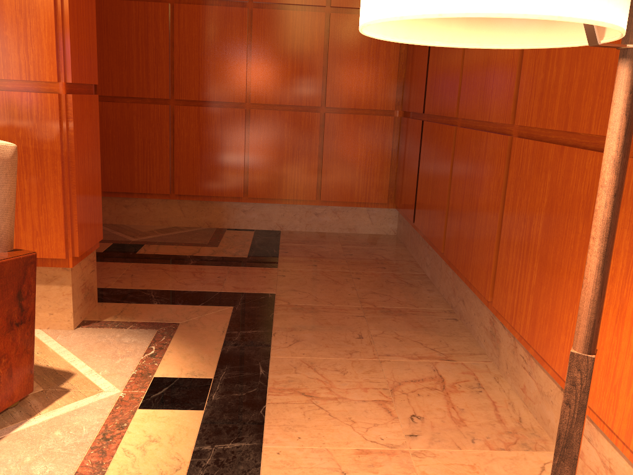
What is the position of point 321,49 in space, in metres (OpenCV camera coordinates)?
(0.04, -1.37, 4.50)

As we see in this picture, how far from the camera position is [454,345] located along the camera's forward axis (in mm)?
2711

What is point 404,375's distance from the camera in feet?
7.84

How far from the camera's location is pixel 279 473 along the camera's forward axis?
5.66 feet

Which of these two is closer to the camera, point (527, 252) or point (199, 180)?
point (527, 252)

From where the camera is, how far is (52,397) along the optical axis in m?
2.08

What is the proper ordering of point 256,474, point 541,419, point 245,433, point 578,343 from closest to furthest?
1. point 578,343
2. point 256,474
3. point 245,433
4. point 541,419

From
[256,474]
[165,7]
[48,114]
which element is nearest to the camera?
[256,474]

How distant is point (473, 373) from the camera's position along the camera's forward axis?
243 cm

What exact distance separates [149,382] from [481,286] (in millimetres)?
1545

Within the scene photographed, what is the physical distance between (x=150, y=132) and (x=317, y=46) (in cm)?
156

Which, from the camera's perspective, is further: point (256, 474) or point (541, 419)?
point (541, 419)

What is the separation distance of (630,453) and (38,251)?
2.43 m

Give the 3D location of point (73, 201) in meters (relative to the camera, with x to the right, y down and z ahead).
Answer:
(-1.12, -0.06, 2.53)

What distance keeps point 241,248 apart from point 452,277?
1715mm

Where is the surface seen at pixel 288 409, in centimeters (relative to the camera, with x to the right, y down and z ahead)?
(-11, 74, 208)

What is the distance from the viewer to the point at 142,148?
15.1ft

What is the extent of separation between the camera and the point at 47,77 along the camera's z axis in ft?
7.80

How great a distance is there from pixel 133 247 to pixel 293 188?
1410 millimetres

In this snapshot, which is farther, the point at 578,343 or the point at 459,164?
the point at 459,164

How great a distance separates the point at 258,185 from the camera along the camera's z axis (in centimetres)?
472

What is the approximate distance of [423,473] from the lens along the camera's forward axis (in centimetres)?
176

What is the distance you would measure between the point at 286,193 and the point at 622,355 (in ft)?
11.4
